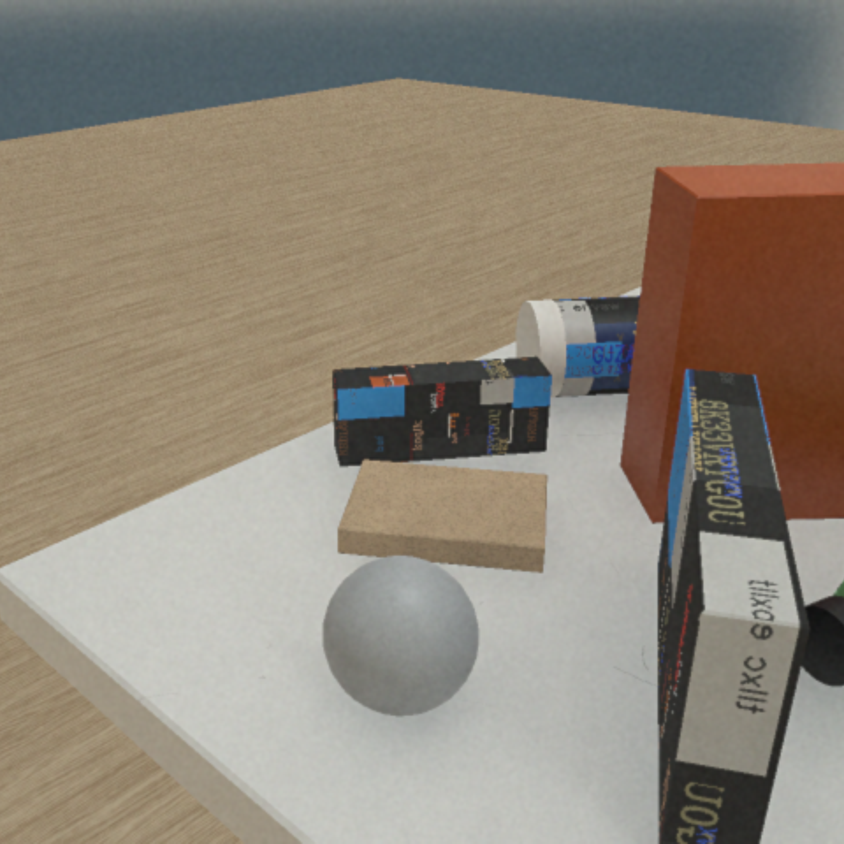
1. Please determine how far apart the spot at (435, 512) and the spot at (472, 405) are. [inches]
3.3
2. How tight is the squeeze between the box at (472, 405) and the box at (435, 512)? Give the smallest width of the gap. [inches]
0.7
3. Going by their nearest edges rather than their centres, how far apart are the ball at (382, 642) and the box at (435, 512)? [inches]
2.4
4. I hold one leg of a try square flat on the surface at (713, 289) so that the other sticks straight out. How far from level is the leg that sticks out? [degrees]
0
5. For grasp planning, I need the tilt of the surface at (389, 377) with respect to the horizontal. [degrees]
2
